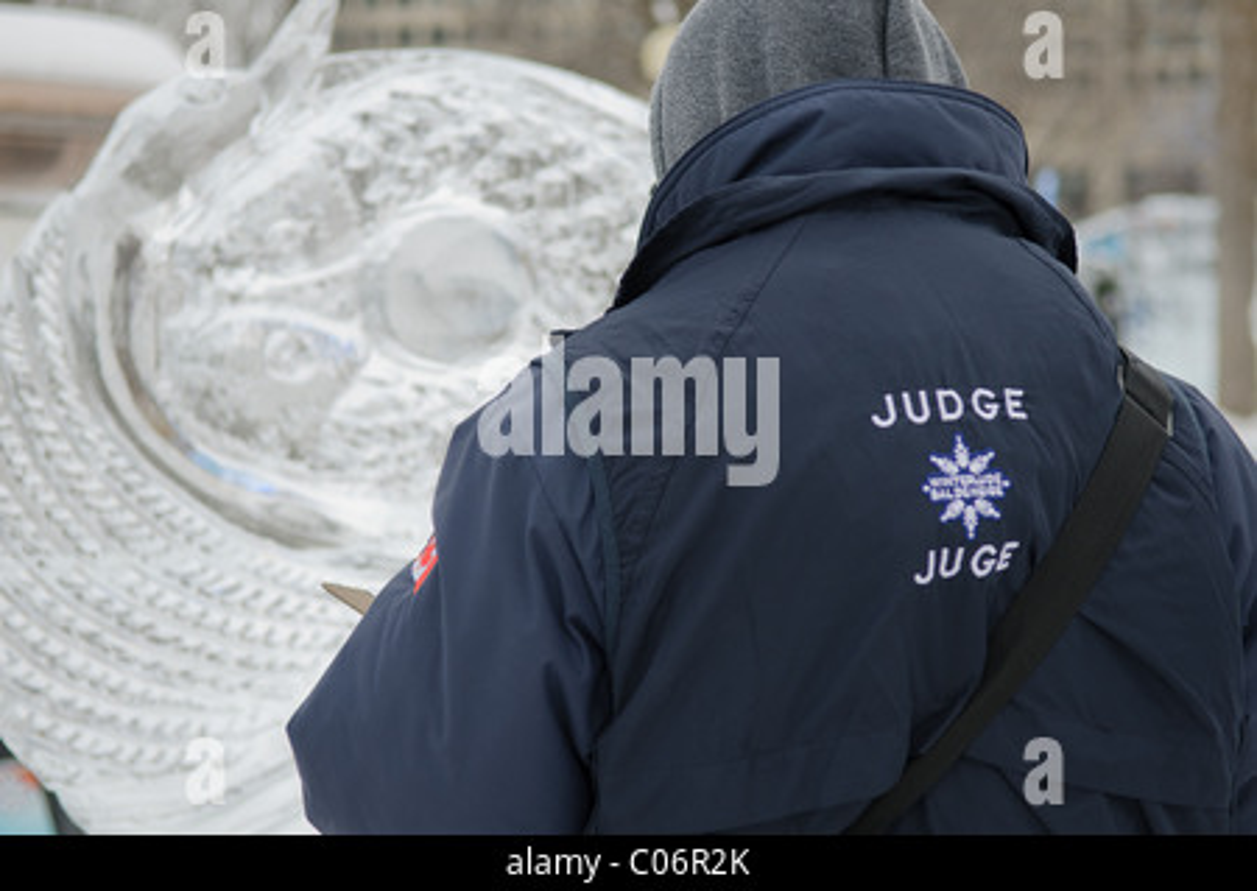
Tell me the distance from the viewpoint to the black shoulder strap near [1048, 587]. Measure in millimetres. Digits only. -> 1317
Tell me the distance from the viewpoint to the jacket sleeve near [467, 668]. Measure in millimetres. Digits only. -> 1280
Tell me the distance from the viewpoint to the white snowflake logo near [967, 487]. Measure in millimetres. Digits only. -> 1294
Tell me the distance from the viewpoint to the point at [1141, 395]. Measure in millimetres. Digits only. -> 1379
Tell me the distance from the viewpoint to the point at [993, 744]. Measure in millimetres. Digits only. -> 1298
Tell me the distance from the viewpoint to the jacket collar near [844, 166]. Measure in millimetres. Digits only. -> 1339
